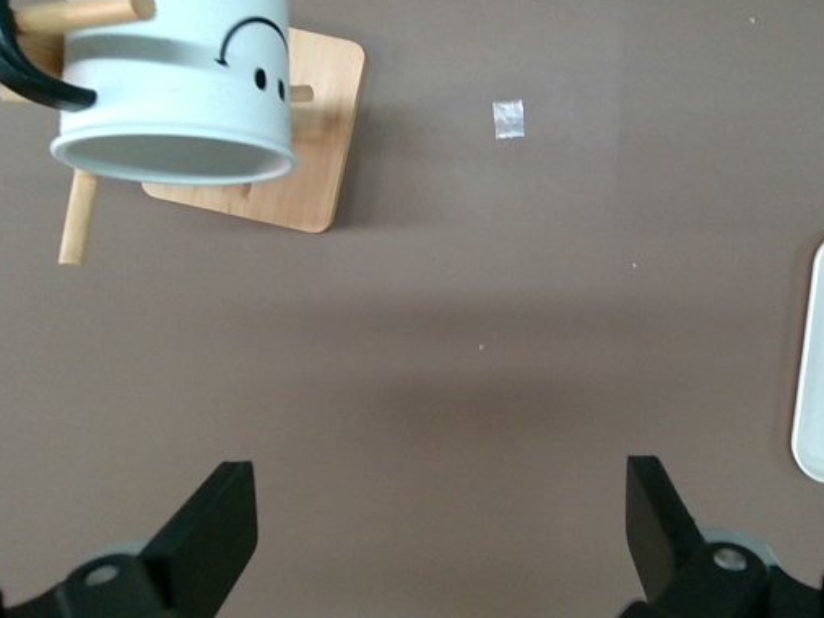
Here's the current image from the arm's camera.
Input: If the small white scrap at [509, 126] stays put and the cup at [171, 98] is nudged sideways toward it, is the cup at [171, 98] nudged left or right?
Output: Right.
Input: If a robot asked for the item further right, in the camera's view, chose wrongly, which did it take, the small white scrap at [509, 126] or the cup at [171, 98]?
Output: The cup.
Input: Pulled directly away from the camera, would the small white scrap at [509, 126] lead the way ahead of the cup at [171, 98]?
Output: Yes.
